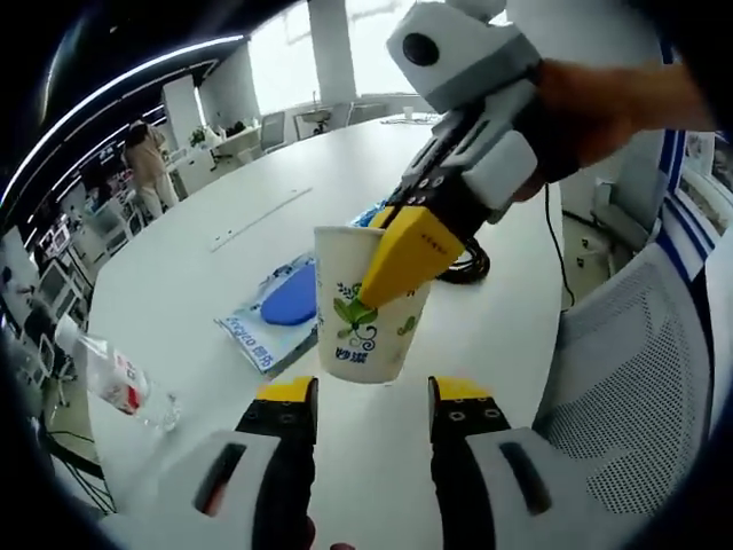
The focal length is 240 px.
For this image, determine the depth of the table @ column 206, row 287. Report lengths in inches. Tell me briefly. About 13.1 inches from the camera.
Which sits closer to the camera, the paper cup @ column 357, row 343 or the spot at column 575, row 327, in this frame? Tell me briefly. Should be the paper cup @ column 357, row 343.
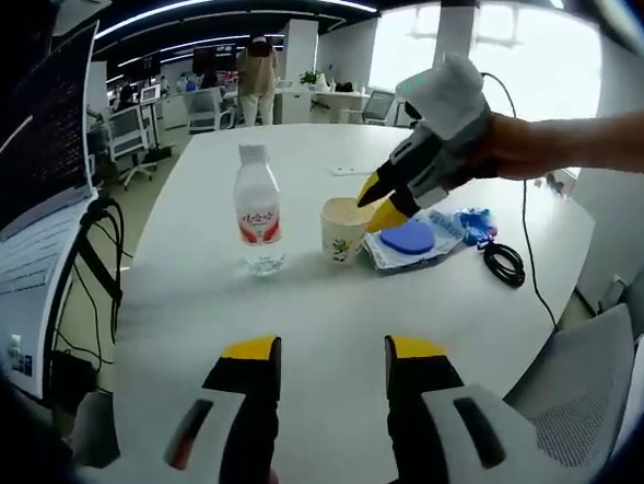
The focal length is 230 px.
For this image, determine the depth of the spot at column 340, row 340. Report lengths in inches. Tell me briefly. About 9.6 inches from the camera.
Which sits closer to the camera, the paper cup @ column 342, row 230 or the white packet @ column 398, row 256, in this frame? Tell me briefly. Should be the paper cup.
